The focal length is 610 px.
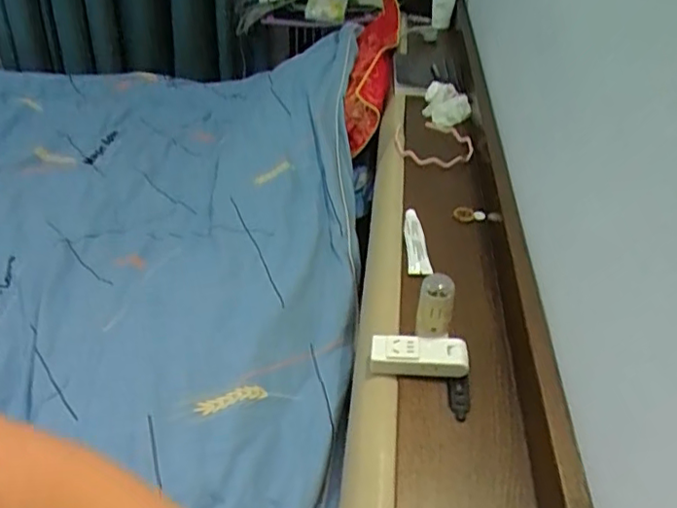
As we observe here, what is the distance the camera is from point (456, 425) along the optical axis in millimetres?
554

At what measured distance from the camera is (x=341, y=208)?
1.156 m

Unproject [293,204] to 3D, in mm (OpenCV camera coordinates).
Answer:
(-84, -91, 1136)

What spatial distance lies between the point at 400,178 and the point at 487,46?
49.5 cm

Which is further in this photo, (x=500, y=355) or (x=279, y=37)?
(x=279, y=37)

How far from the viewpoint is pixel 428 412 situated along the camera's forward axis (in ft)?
1.841

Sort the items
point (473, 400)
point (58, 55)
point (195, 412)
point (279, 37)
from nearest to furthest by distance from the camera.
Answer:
point (473, 400) → point (195, 412) → point (58, 55) → point (279, 37)

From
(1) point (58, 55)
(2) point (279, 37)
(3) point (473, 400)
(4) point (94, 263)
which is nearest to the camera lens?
(3) point (473, 400)

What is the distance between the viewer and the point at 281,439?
74.5cm

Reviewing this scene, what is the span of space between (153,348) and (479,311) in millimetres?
503

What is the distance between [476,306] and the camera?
677 millimetres

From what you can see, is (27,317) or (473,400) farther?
(27,317)

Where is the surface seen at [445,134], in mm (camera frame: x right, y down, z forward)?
(184, -206, 1055)

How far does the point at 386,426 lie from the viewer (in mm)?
556

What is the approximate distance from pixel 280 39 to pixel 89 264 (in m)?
1.336

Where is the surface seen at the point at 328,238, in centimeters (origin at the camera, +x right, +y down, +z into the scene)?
(-1.8, -2.6, 106.1)

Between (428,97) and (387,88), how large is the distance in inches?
5.55

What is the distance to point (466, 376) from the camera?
1.934 ft

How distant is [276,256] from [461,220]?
1.089ft

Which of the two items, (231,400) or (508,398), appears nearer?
(508,398)

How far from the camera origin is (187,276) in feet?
3.285

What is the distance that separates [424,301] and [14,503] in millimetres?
428

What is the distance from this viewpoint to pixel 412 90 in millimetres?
1207
